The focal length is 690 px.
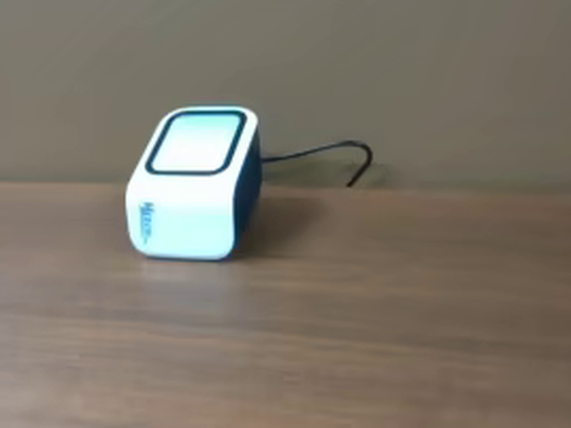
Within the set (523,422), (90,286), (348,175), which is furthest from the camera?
(348,175)

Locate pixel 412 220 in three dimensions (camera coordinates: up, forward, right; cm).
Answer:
(-0.5, 56.8, 10.3)

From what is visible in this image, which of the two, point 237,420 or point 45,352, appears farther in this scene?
point 45,352

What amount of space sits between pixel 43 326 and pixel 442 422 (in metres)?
0.274

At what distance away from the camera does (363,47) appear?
594 mm

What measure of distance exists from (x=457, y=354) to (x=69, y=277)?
29.7 cm

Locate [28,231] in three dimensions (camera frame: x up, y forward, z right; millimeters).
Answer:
(-15, 616, -231)

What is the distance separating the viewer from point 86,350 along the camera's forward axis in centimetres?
44.6

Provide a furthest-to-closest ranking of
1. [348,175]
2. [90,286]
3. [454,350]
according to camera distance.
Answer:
[348,175] > [90,286] > [454,350]

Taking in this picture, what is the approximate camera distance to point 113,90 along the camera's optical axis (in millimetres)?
668

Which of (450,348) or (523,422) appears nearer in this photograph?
(523,422)

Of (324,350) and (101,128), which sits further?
(101,128)

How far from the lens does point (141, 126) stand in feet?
2.228

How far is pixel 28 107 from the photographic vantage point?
2.297 feet

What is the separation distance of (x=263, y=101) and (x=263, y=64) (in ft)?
0.111

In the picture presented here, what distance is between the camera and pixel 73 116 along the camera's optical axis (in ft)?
2.269

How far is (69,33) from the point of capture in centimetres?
65.3

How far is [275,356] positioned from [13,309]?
8.11 inches

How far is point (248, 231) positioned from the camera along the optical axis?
578 mm

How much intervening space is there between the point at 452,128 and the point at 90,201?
1.132 feet

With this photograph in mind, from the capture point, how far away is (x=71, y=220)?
62.7 centimetres

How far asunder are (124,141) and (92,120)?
0.038m

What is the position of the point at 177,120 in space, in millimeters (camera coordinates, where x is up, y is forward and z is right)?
(80, 590, -92)
